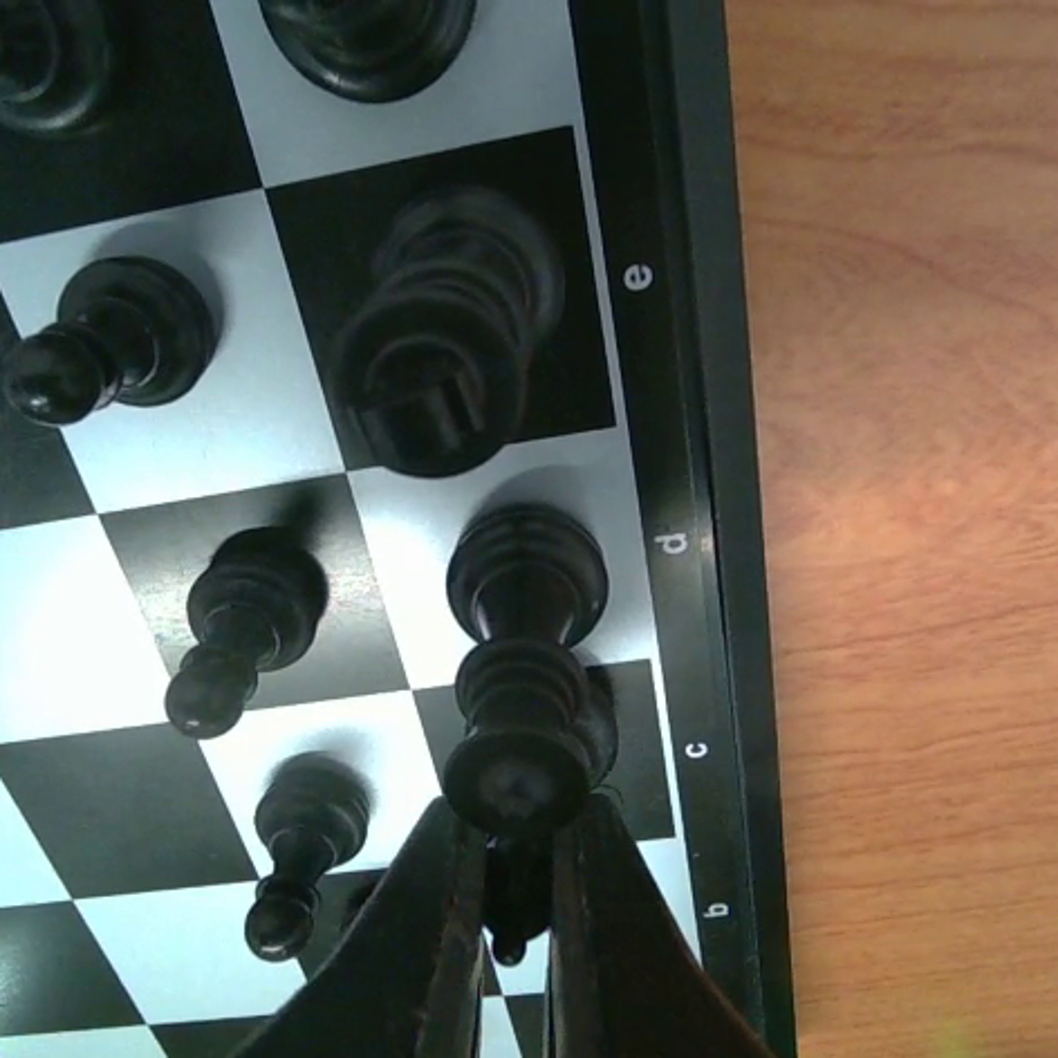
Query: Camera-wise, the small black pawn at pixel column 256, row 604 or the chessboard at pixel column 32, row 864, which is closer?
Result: the small black pawn
